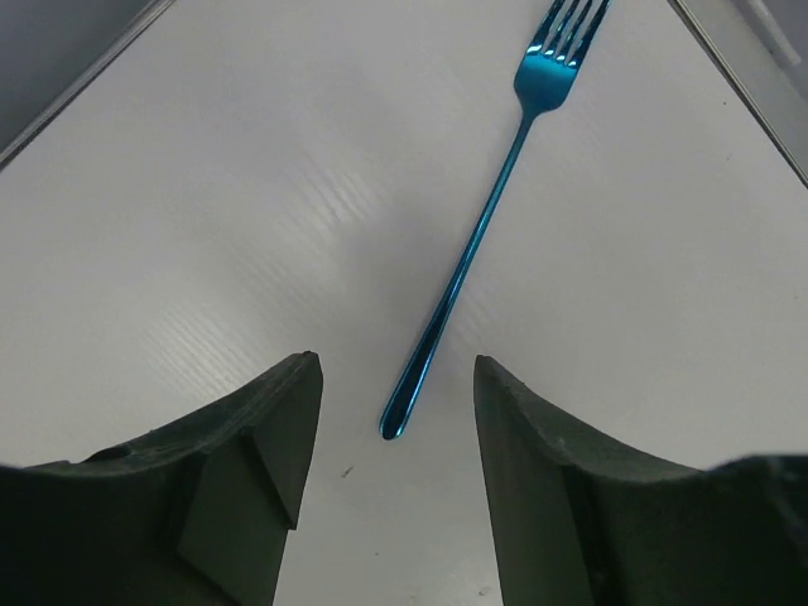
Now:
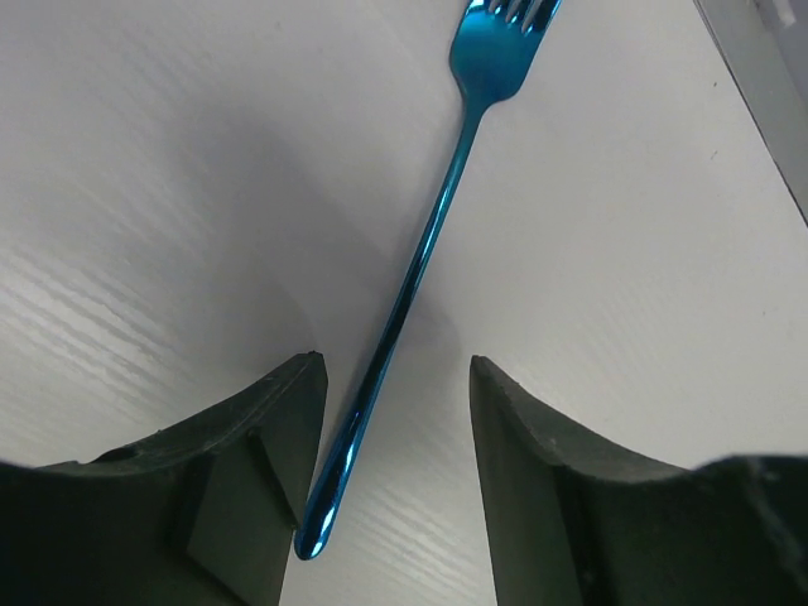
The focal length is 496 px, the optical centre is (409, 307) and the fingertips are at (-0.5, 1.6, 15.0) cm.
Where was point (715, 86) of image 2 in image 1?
[724, 105]
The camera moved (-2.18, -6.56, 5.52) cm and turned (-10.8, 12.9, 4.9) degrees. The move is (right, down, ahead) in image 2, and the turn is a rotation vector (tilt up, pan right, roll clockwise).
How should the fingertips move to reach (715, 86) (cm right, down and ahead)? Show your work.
Match in image 1: (724, 105)
Lens distortion: small
Corrected for the turn = (724, 105) rotated by (10.8, -12.9, -4.9) degrees = (586, -7)
Shift in x = 586 - 715 = -129 px
Pixels from centre = 586 - 409 = 177 px
Depth = (focal length · move right - pixels from centre · move ahead) / shift = (496 · (-2.18) - 177 · 5.52) / (-129) = (-1081.28 - 977.04) / (-129) = -2058.32 / (-129) = 16.0 cm
Right of the camera ≈ 10.0 cm
Down from the camera ≈ -7.3 cm
From the fingertips = (right, down, depth) - fingertips = (10.0, -7.3, 16.0) - (-0.5, 1.6, 15.0) = (10.5, -8.9, 1.0) cm
Between the fingers? no
